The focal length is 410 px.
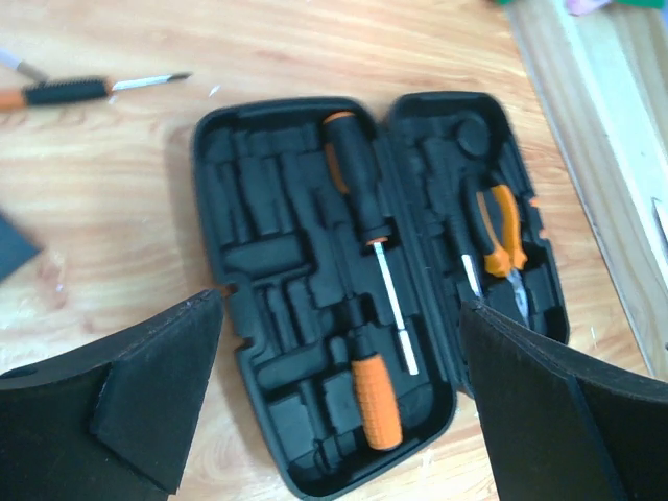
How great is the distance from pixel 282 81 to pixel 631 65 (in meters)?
0.535

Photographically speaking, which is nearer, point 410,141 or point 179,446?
point 179,446

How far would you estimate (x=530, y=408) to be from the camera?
0.300 feet

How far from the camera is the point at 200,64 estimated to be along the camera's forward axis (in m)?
0.282

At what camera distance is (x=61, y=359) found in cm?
8.3

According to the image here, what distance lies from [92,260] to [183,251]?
0.051m

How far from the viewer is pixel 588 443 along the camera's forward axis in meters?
0.070

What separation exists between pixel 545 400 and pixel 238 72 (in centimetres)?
29.0

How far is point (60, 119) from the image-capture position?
0.780 feet

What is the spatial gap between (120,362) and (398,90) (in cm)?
34.2

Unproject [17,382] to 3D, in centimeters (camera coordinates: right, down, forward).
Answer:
(-5.1, 2.0, 6.4)

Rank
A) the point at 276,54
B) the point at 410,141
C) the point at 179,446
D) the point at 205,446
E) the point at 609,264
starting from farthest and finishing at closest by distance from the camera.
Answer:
the point at 609,264
the point at 410,141
the point at 276,54
the point at 205,446
the point at 179,446

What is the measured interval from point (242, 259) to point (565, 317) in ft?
0.981

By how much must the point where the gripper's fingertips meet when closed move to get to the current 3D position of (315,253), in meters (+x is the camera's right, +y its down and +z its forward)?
(-0.016, -0.019, 0.126)

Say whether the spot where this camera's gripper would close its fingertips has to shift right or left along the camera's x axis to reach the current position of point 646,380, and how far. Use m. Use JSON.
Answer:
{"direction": "right", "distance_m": 0.060}

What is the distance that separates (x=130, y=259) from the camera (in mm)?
244

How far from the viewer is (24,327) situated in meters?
0.216

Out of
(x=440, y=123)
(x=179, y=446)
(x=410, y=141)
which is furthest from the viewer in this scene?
(x=440, y=123)

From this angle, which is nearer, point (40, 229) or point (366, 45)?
point (40, 229)

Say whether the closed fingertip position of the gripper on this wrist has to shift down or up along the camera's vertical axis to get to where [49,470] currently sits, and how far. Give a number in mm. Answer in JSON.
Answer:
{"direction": "down", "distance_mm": 17}

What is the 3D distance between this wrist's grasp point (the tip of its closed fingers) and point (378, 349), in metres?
0.158

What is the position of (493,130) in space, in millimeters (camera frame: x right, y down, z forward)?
(146, -118, 387)

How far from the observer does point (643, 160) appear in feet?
1.785

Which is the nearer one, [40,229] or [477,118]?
[40,229]

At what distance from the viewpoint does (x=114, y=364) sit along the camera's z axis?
8.1 centimetres

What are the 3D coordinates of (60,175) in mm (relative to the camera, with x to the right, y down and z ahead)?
(-163, -45, 233)

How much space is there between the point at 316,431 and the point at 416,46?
13.59 inches
